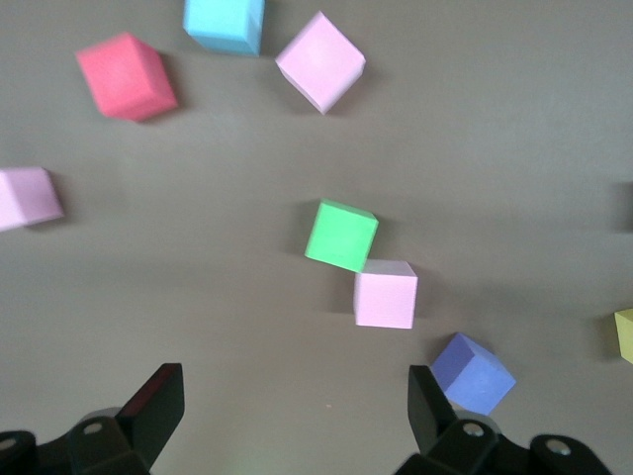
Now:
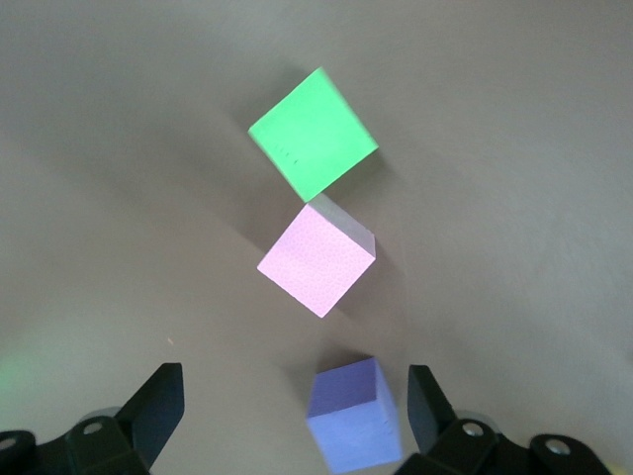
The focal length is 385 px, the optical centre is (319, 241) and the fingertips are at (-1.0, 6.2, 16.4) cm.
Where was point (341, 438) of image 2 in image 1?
[473, 392]
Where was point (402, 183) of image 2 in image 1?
[402, 224]
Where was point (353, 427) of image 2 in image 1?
[473, 381]
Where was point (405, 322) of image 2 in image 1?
[460, 299]
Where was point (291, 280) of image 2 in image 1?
[379, 319]
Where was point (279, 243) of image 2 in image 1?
[361, 303]
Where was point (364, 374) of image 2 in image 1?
[459, 345]
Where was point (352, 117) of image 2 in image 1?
[354, 213]
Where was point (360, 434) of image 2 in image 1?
[481, 383]
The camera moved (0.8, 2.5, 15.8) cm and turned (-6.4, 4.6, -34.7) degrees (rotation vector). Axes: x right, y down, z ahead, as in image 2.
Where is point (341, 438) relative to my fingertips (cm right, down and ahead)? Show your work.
In image 1: (473, 392)
Lens distortion: small
With the camera's turn undone = (473, 392) rotated by (6.4, -4.6, 34.7) degrees = (341, 392)
Parallax in y = 392 - 438 = -46 px
Pixels from centre = 392 - 241 = 151 px
Depth = (focal length * move down - pixels from centre * move ahead) / parallax = (385 * 2.5 - 151 * 15.8) / (-46) = (962.5 - 2385.8) / (-46) = -1423.3 / (-46) = 30.9 cm
Right of the camera ~ 1.8 cm
Down from the camera ~ 16.0 cm
From the fingertips = (right, down, depth) - fingertips = (1.8, 16.0, 30.9) - (-1.0, 6.2, 16.4) = (2.8, 9.8, 14.5) cm
Would the fingertips close on that exact spot? no
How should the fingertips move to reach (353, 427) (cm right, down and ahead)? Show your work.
In image 1: (473, 381)
Lens distortion: small
With the camera's turn undone = (473, 381) rotated by (6.4, -4.6, 34.7) degrees = (347, 384)
Parallax in y = 384 - 427 = -43 px
Pixels from centre = 384 - 241 = 143 px
Depth = (focal length * move down - pixels from centre * move ahead) / parallax = (385 * 2.5 - 143 * 15.8) / (-43) = (962.5 - 2259.4) / (-43) = -1296.9 / (-43) = 30.2 cm
Right of the camera = (x - centre x) * depth / focal length = (353 - 319) * 30.2 / 385 = 2.7 cm
Down from the camera = (y - centre y) * depth / focal length = (427 - 241) * 30.2 / 385 = 14.6 cm
From the fingertips = (right, down, depth) - fingertips = (2.7, 14.6, 30.2) - (-1.0, 6.2, 16.4) = (3.7, 8.4, 13.8) cm
Would the fingertips close on that exact spot? no
